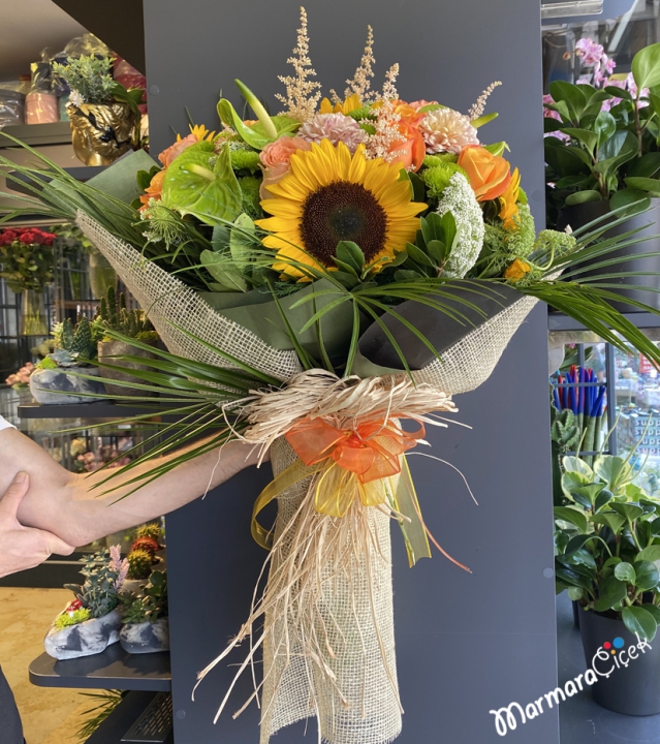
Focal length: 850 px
<question>Measured side to side, is the gold vase larger than 0.2 m? Write 1 for yes and 0 for no.</question>
<answer>0</answer>
<question>For my lab report, what is the width of the sunflower in meters? Tell me briefly.</question>
<answer>0.19 m</answer>
<question>what is distance of the sunflower to the camera
Answer in meters. Tell me briefly.</question>
<answer>About 0.96 m from the camera.</answer>
